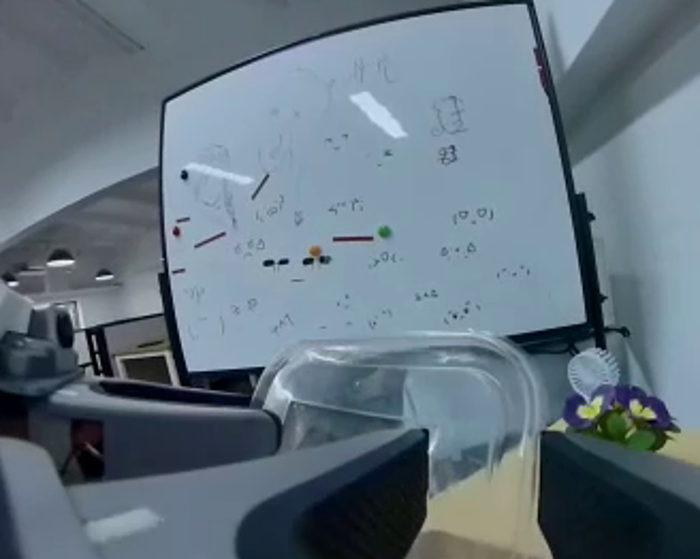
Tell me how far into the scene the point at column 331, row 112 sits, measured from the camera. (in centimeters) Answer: I'd say 79.4cm.
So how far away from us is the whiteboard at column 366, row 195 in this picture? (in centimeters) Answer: Approximately 76.8cm.
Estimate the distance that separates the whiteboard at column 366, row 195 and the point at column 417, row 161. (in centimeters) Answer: 14.5cm
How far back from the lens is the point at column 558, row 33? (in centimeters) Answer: Depth: 56.6cm.
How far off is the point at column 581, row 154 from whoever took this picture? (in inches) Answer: Roughly 33.4in from the viewpoint.
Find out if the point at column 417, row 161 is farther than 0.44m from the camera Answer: Yes
